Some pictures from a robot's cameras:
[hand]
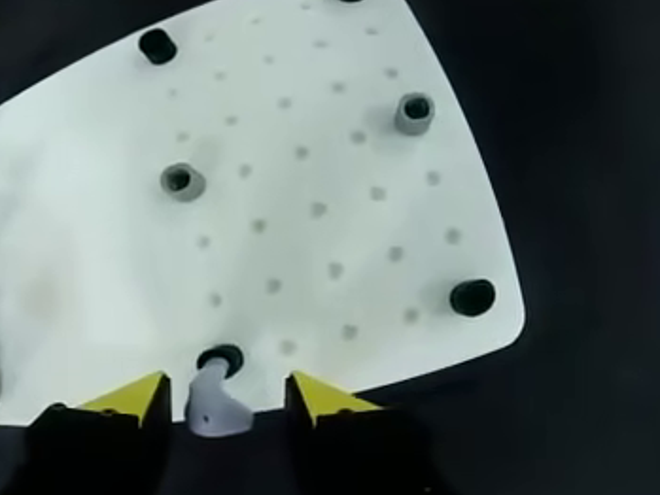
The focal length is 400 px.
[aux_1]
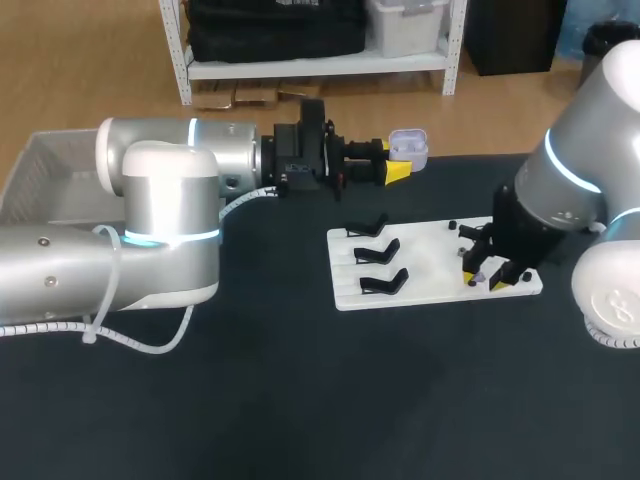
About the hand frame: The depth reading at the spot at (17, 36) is 154 millimetres.
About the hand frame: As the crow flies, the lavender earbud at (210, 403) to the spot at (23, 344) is 102 millimetres.
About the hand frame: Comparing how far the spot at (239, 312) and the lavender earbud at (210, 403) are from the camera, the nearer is the lavender earbud at (210, 403).
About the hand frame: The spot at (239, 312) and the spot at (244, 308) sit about 2 millimetres from each other.
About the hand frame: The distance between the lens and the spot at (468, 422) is 125 millimetres.
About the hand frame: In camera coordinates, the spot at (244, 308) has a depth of 126 millimetres.
